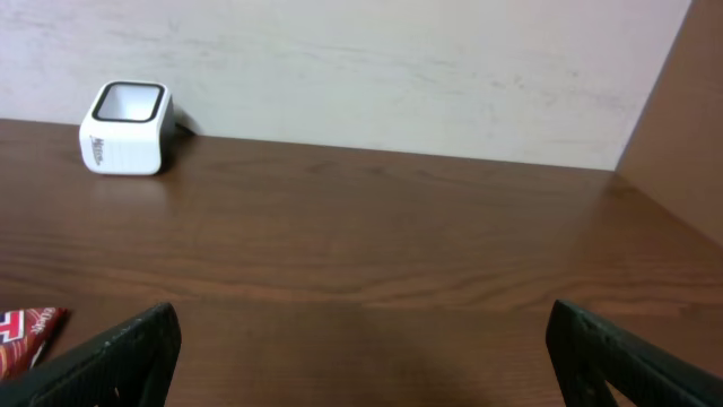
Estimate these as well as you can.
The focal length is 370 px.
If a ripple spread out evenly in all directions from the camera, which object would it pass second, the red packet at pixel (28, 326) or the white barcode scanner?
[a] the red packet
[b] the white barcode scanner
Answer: [b]
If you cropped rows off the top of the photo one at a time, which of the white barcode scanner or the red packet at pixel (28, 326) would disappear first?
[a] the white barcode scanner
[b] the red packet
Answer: [a]
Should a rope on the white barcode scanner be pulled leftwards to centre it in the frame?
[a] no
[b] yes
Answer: [a]
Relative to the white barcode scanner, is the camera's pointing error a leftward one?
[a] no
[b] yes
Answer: [a]
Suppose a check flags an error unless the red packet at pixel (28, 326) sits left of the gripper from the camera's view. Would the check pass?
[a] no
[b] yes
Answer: [b]
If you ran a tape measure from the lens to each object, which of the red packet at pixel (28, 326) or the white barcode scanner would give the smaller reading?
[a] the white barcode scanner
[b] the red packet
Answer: [b]
